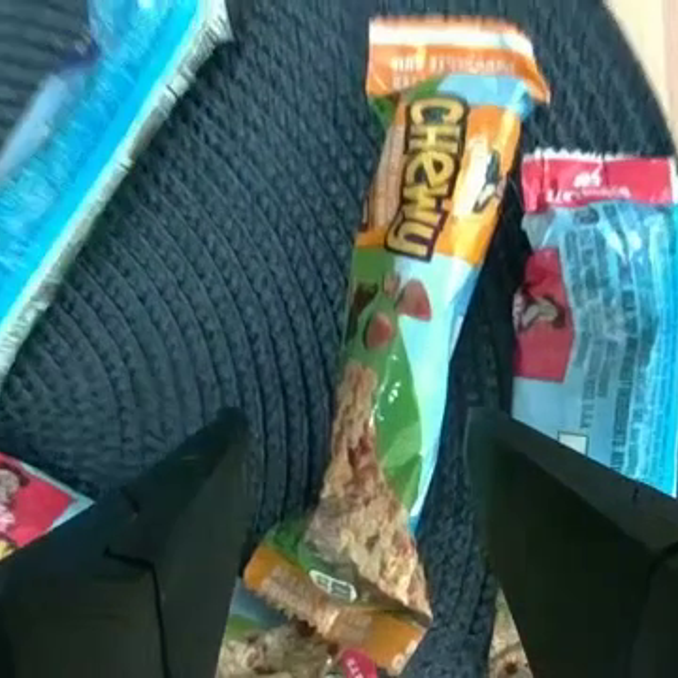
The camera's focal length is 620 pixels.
(1) Is the orange Chewy bar @ <402, 358> positioned less than 0.03m from the arm's fingertips?
Solution: yes
